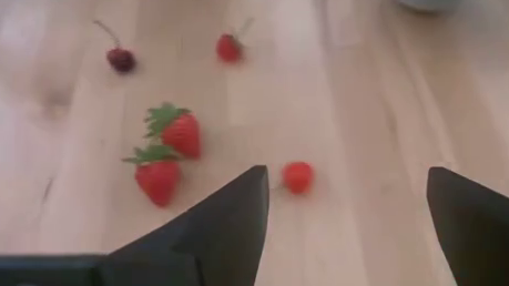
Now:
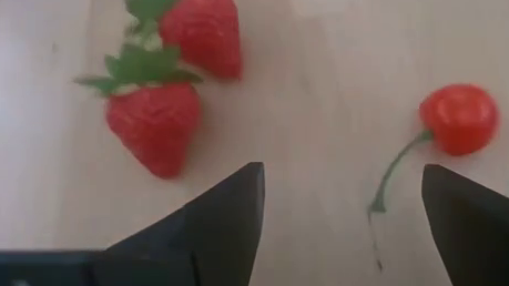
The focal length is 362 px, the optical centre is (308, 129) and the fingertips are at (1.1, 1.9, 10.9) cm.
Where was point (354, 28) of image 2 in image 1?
[258, 131]
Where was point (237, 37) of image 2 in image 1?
[198, 138]
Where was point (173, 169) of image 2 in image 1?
[165, 202]
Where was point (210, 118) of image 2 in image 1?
[184, 177]
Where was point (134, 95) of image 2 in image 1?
[149, 166]
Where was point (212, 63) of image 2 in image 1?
[186, 151]
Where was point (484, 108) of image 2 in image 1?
[305, 171]
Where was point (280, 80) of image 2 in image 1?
[219, 158]
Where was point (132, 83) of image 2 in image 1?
[148, 161]
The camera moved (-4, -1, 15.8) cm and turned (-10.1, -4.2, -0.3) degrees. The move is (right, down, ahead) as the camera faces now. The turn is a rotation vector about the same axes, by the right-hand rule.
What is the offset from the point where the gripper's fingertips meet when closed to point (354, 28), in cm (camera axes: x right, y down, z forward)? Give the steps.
Same point in image 1: (258, 131)
Lens distortion: small
With the camera's turn undone = (258, 131) rotated by (10.1, 4.2, 0.3) degrees = (285, 67)
Shift in x = 285 - 354 = -69 px
Pixels from centre = 285 - 308 = -23 px
Depth = (focal length × move right - pixels from centre × move ahead) / shift = (362 × (-4) - (-23) × 15.8) / (-69) = (-1448 - (-363.4)) / (-69) = -1084.6 / (-69) = 15.7 cm
Right of the camera = (x - centre x) × depth / focal length = (354 - 308) × 15.7 / 362 = 2.0 cm
Down from the camera = (y - centre y) × depth / focal length = (28 - 129) × 15.7 / 362 = -4.4 cm
Offset = (right, down, depth) - fingertips = (2.0, -4.4, 15.7) - (1.1, 1.9, 10.9) = (0.9, -6.3, 4.8) cm
If I closed now, would that point be between the fingertips? no
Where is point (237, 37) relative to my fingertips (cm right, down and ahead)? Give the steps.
Same point in image 1: (198, 138)
Lens distortion: small
With the camera's turn undone = (198, 138) rotated by (10.1, 4.2, 0.3) degrees = (226, 74)
Shift in y = 74 - 37 = 37 px
Pixels from centre = 74 - 129 = -55 px
Depth = (focal length × move down - pixels from centre × move ahead) / shift = (362 × (-1) - (-55) × 15.8) / 37 = (-362 - (-869)) / 37 = 507 / 37 = 13.7 cm
Right of the camera = (x - centre x) × depth / focal length = (237 - 308) × 13.7 / 362 = -2.7 cm
Down from the camera = (y - centre y) × depth / focal length = (37 - 129) × 13.7 / 362 = -3.5 cm
Offset = (right, down, depth) - fingertips = (-2.7, -3.5, 13.7) - (1.1, 1.9, 10.9) = (-3.8, -5.4, 2.8) cm
If I closed now, would that point be between the fingertips? no
